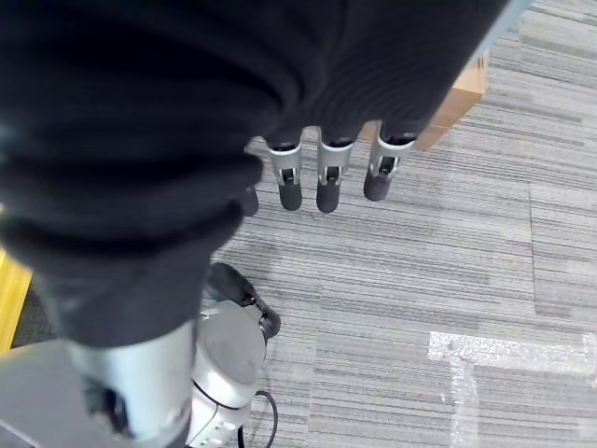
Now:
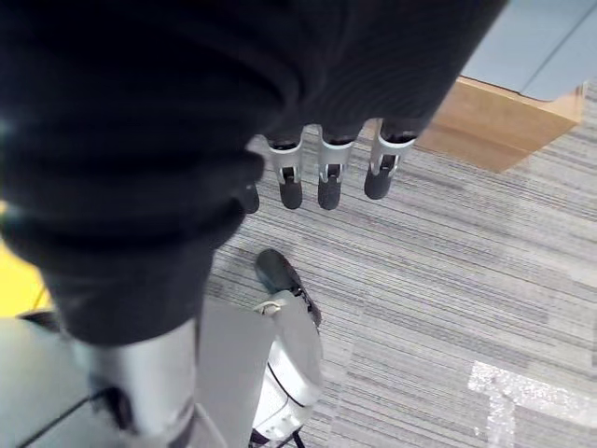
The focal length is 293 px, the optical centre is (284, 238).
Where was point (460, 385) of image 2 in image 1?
[421, 357]
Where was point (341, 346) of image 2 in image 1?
[305, 345]
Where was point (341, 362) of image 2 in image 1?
[307, 361]
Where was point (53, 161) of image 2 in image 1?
on the gripper
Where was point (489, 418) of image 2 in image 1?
[452, 382]
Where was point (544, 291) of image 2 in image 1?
[482, 254]
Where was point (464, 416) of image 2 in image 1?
[429, 386]
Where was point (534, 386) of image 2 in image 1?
[488, 344]
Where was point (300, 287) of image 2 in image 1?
[253, 296]
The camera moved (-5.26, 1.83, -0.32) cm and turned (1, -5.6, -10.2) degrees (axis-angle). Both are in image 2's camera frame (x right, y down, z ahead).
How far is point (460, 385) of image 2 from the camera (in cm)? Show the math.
In image 1: (421, 357)
Lens distortion: small
Without the rotation = (421, 357) rotated by (-1, 5.6, 10.2) degrees = (433, 395)
Disparity in x = 433 - 460 = -27 px
Pixels from centre = 433 - 284 = 149 px
Depth = (focal length * move right - pixels from centre * move ahead) / disparity = (293 * (-5.26) - 149 * (-0.32)) / (-27) = (-1541.18 - (-47.68)) / (-27) = -1493.5 / (-27) = 55.3 cm
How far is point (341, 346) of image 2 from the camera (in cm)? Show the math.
In image 1: (305, 345)
Lens distortion: small
Without the rotation = (305, 345) rotated by (-1, 5.6, 10.2) degrees = (314, 356)
Disparity in x = 314 - 341 = -27 px
Pixels from centre = 314 - 284 = 30 px
Depth = (focal length * move right - pixels from centre * move ahead) / disparity = (293 * (-5.26) - 30 * (-0.32)) / (-27) = (-1541.18 - (-9.6)) / (-27) = -1531.58 / (-27) = 56.7 cm
